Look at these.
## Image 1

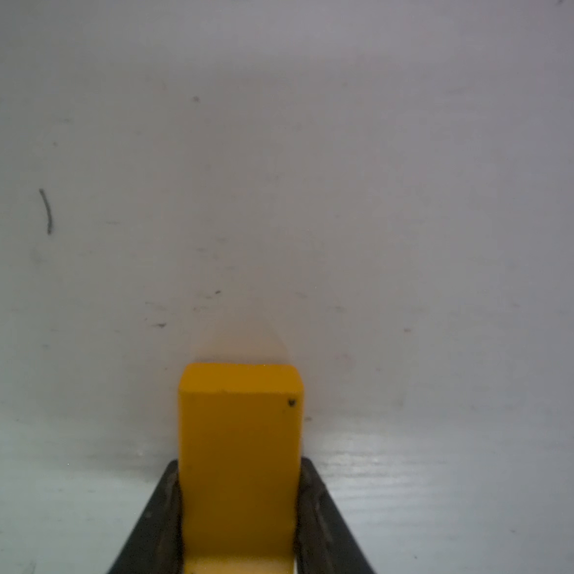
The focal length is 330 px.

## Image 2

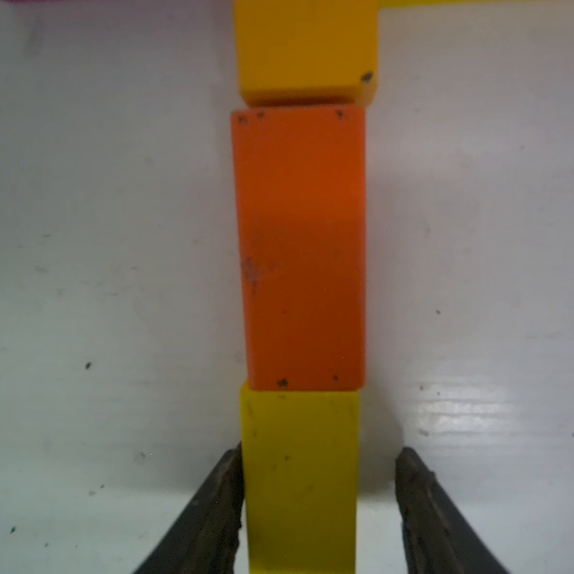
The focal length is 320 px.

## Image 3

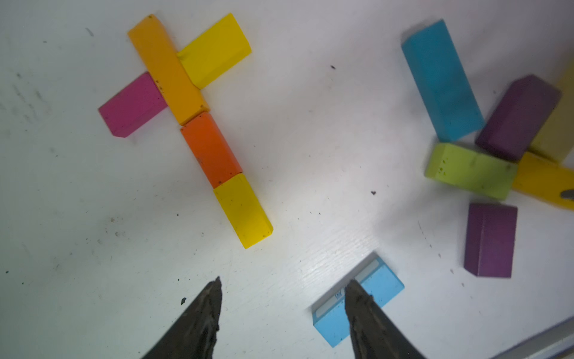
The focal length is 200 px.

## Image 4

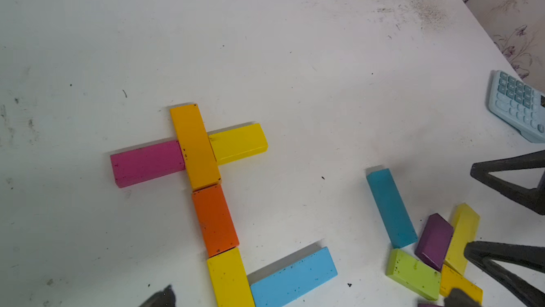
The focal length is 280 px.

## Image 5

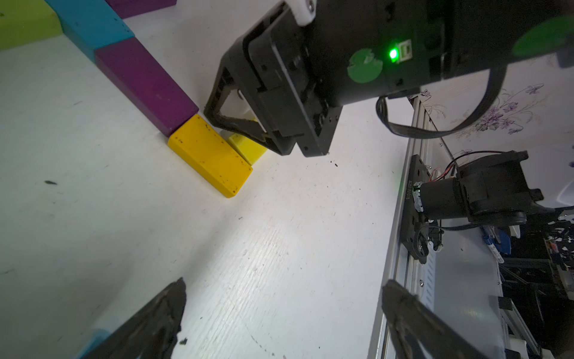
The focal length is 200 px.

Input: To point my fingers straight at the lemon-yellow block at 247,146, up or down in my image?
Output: up
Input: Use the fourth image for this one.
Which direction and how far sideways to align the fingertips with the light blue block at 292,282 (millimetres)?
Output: left by 17 mm
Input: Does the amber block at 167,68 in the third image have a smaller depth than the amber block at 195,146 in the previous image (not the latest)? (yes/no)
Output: yes
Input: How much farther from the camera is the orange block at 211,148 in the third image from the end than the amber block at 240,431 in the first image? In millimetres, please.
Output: 107 mm
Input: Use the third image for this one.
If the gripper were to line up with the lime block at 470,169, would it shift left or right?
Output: right
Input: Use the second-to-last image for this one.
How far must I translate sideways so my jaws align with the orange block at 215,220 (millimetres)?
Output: left by 91 mm
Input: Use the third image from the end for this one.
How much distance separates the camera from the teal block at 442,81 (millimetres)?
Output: 168 mm
